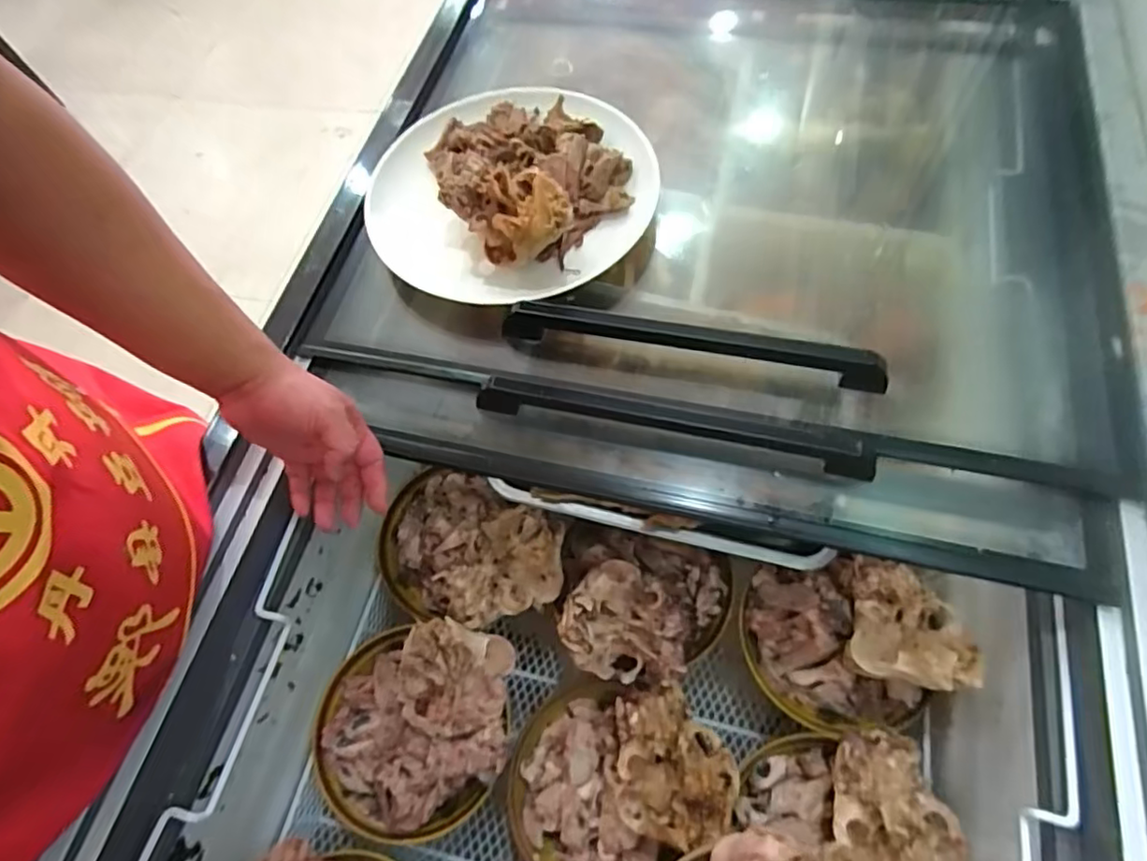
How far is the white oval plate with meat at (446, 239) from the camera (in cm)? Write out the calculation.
Edge pixels: (364, 197), (660, 197)
True span ≈ 29.3 cm
Span in pixels = 660 − 364 = 296 px
Focal length ≈ 630 px
Depth = focal length × true span ÷ span in pixels = 630 × 29.3 ÷ 296 = 62.4 cm
